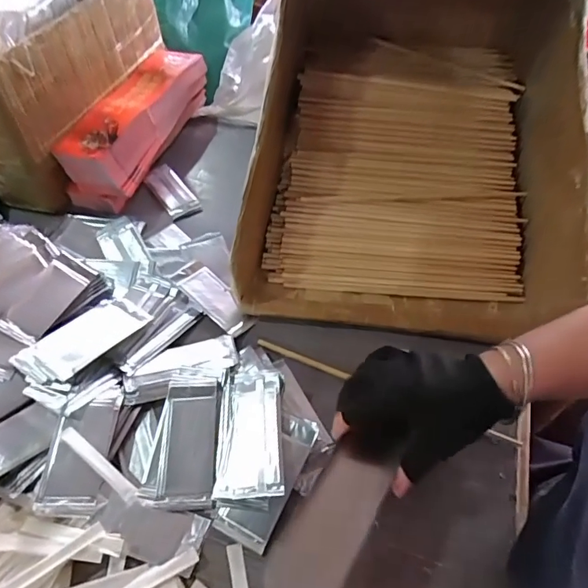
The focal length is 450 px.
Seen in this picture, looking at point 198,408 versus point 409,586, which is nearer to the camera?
point 409,586

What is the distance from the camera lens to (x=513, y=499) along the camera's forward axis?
16.89 inches

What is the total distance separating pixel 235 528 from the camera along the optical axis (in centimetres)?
40.8

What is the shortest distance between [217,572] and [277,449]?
113 mm

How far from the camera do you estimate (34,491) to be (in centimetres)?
41.2

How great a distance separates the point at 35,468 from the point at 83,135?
0.46 m

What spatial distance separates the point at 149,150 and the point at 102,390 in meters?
0.39

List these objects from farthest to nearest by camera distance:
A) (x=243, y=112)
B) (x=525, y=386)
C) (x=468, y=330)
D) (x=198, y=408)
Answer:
(x=243, y=112), (x=468, y=330), (x=198, y=408), (x=525, y=386)

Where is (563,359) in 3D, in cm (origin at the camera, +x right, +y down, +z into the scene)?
(21.4, 5.2, 35.8)

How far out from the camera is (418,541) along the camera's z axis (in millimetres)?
403

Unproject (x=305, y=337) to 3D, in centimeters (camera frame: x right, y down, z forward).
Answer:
(1.4, 5.3, 54.4)

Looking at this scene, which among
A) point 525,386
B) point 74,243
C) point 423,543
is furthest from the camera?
point 74,243

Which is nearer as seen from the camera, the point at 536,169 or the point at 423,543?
the point at 423,543

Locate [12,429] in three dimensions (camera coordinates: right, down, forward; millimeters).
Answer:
(-272, 131, 435)

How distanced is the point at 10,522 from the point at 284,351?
0.30 m

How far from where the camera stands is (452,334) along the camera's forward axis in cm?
53.0

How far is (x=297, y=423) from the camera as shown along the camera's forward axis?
0.45m

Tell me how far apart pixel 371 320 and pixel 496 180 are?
0.27 m

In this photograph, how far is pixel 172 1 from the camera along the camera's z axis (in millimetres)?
924

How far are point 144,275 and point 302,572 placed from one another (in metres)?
0.38

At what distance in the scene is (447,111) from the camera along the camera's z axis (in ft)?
2.08

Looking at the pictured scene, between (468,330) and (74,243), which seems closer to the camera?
(468,330)

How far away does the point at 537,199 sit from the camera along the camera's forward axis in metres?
0.57
